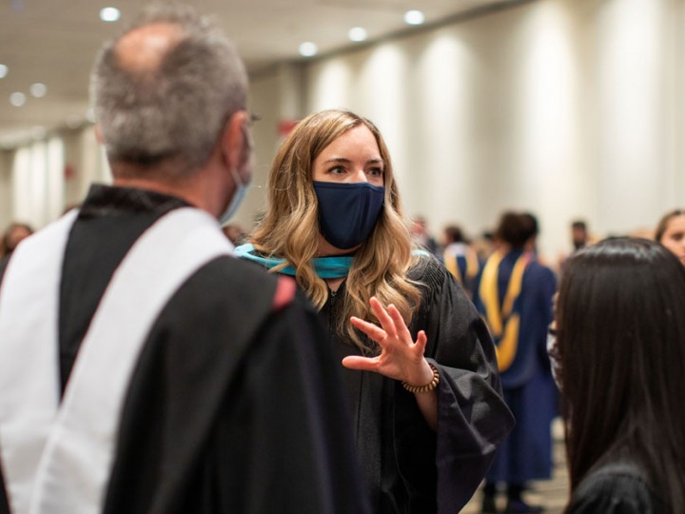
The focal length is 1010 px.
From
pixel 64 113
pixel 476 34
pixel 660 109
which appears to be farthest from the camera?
pixel 64 113

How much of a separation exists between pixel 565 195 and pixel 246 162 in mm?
11847

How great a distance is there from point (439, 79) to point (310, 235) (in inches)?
501

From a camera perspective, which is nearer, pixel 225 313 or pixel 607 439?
pixel 225 313

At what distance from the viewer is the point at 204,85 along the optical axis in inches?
56.3

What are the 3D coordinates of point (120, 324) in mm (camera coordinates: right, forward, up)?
(-300, 1367, -91)

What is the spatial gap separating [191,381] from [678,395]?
81 centimetres

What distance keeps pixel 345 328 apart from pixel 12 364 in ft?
3.77

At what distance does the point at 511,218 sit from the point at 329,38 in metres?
9.77

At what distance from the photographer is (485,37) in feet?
46.3

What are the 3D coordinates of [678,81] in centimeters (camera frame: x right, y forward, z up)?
(377, 1141, 197)

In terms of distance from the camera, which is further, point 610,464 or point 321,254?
point 321,254

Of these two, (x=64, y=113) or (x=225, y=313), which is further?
(x=64, y=113)

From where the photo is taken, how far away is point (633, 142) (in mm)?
11494

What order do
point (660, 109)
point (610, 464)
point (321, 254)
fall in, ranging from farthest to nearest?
point (660, 109) → point (321, 254) → point (610, 464)

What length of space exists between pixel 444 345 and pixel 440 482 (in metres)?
0.34

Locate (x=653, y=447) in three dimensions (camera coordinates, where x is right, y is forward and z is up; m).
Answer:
(0.48, 1.58, -0.30)

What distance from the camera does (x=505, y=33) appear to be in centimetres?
1376

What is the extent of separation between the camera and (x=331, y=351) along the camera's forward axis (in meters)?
1.45

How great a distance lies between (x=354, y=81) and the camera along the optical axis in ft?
56.2

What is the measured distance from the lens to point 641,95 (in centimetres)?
1142

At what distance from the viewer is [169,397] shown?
1340 mm

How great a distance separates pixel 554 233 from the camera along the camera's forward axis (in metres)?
13.1
